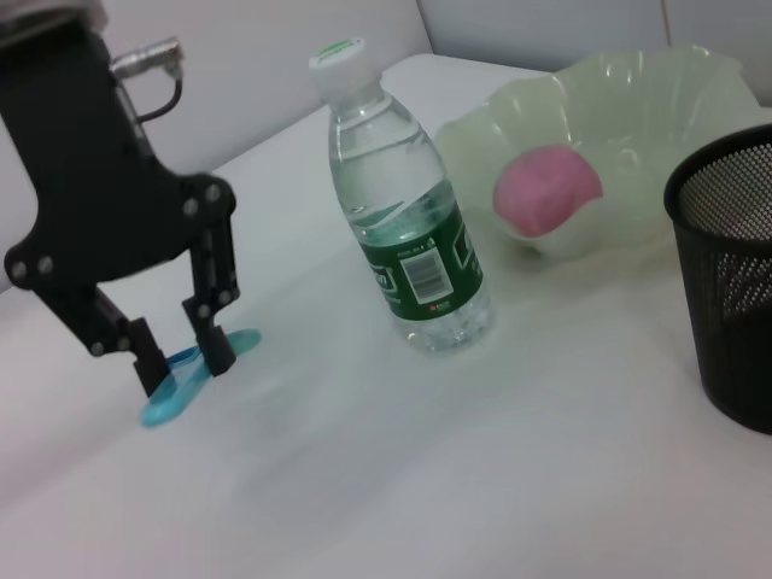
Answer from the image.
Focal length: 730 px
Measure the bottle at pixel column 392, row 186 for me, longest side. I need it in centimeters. 17.7 cm
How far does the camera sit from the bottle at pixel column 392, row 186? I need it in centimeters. 36.9 cm
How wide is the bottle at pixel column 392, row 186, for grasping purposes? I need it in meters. 0.056 m
